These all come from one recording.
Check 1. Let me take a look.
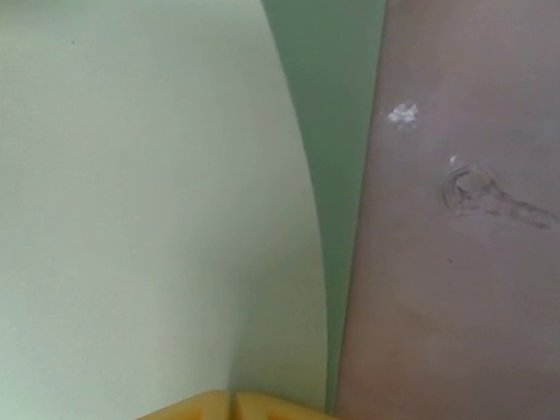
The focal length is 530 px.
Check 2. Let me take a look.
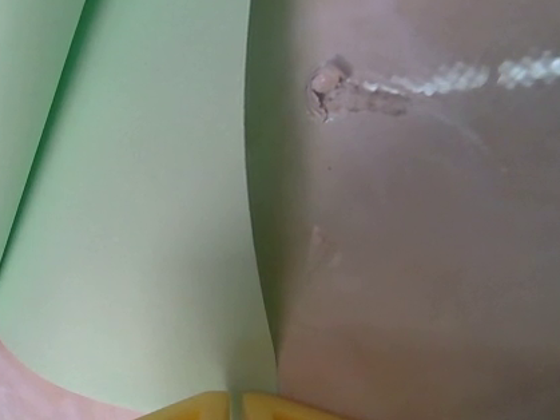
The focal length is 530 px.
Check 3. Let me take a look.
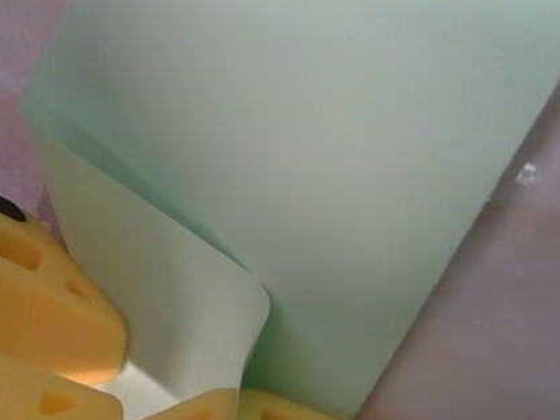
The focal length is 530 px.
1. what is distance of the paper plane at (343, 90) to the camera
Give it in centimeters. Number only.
7.9
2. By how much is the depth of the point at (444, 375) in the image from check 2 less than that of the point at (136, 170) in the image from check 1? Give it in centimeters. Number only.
2.1
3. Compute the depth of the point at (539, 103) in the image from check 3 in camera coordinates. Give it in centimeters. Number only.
6.7
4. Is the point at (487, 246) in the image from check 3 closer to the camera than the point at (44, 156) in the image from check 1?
Yes.
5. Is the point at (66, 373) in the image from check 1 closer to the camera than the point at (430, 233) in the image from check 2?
No.
